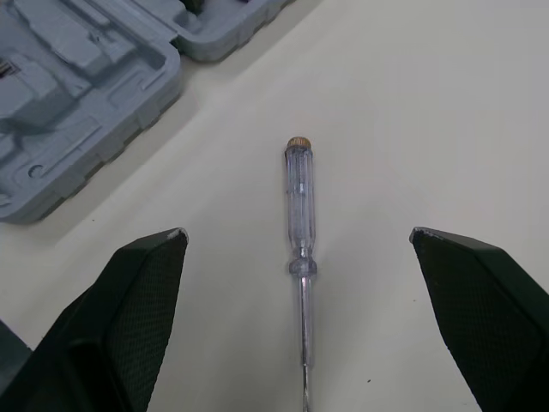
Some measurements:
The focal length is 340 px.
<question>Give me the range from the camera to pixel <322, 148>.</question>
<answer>approximately 7.1 inches</answer>
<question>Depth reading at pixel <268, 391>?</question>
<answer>approximately 5.7 inches</answer>
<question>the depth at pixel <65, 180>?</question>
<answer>approximately 6.1 inches</answer>
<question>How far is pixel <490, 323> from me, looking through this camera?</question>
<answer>approximately 2.6 inches</answer>
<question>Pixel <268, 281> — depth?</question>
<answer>approximately 6.2 inches</answer>
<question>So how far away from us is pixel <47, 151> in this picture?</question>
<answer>approximately 6.6 inches</answer>
